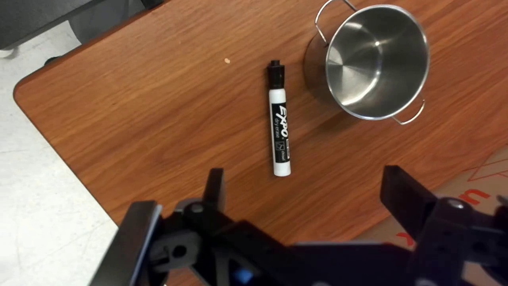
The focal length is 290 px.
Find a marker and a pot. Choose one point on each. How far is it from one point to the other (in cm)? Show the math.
Marker: at (279, 123), depth ≈ 29.6 cm
Pot: at (368, 80), depth ≈ 31.0 cm
Offset in the image plane ≈ 10.7 cm
Depth offset = 31.0 − 29.6 = 1.4 cm
Straight-line distance = √(offset in the image plane² + depth offset²) = √(10.7² + 1.4²) = 10.8 cm
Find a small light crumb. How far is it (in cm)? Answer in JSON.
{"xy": [227, 60], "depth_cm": 28.9}
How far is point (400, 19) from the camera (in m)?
0.244
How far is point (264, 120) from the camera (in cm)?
31.0
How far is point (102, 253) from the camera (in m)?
1.069
